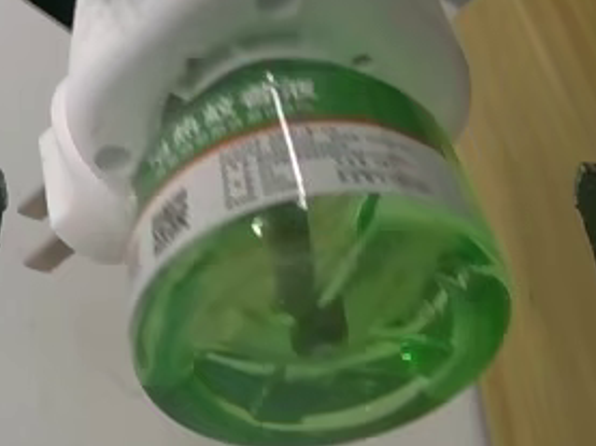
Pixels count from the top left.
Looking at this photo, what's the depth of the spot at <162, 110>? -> About 10.9 cm
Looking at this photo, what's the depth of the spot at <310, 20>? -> About 10.3 cm
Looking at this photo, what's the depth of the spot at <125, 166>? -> About 11.6 cm
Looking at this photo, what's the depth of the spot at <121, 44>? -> About 10.4 cm
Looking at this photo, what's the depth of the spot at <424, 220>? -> About 9.1 cm
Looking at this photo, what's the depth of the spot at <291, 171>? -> About 8.6 cm
